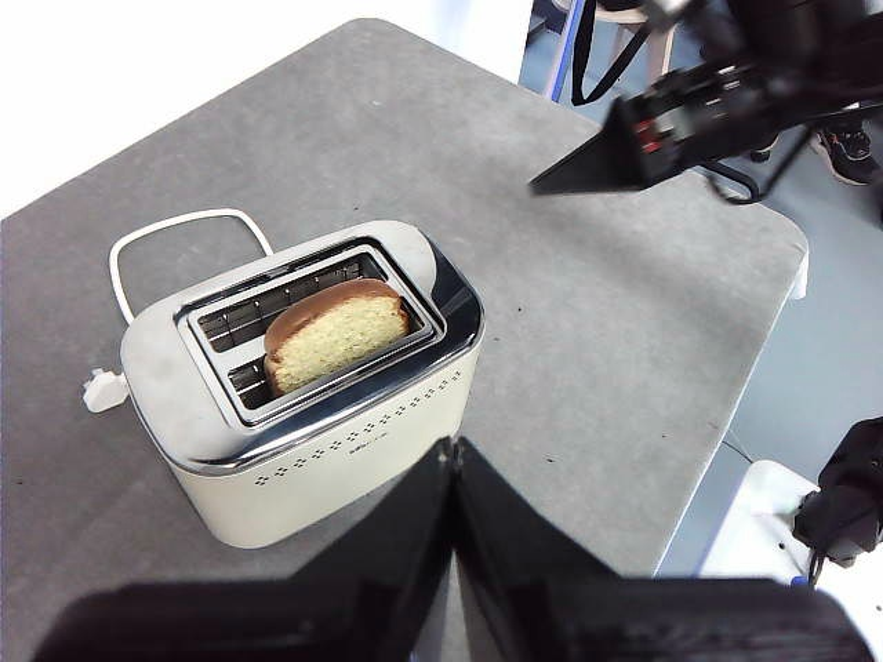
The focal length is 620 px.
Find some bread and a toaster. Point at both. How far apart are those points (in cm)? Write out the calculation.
Bread: pixel (353, 317), depth ≈ 42.6 cm
Toaster: pixel (265, 465), depth ≈ 40.2 cm
Gap in the image plane ≈ 10.9 cm
Depth gap = 42.6 − 40.2 = 2.4 cm
Total distance = √(gap in the image plane² + depth gap²) = √(10.9² + 2.4²) = 11.2 cm
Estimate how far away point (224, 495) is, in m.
0.417
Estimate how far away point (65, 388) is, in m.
0.599
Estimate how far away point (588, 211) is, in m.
0.823
